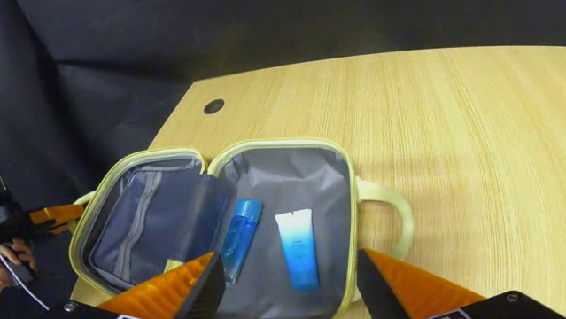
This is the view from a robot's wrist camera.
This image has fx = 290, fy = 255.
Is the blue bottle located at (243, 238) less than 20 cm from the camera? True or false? false
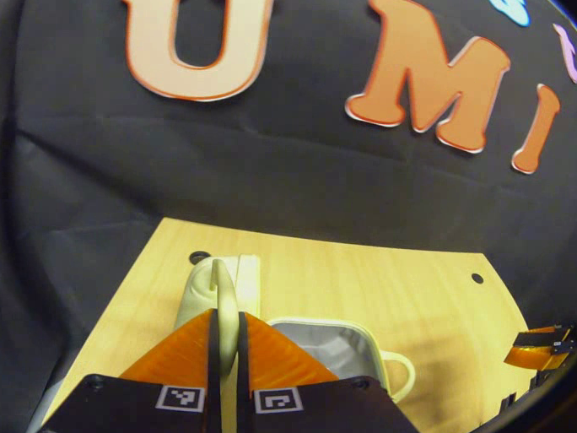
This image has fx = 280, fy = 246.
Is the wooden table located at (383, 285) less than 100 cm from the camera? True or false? true
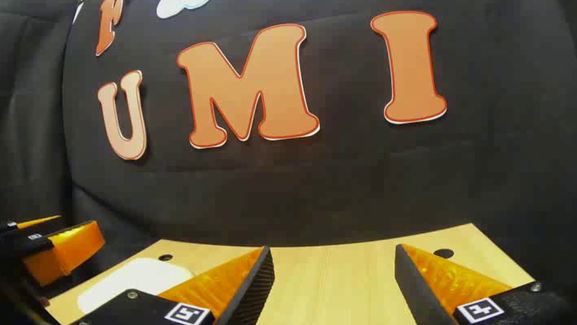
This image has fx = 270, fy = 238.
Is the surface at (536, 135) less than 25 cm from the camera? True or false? false
